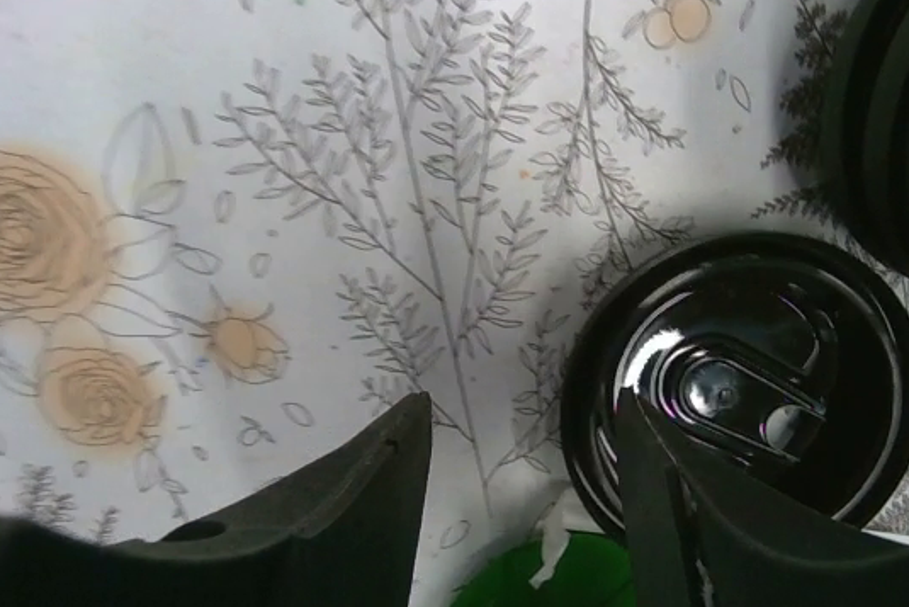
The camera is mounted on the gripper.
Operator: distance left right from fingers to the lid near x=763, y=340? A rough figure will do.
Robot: About 6 centimetres to the right, I think.
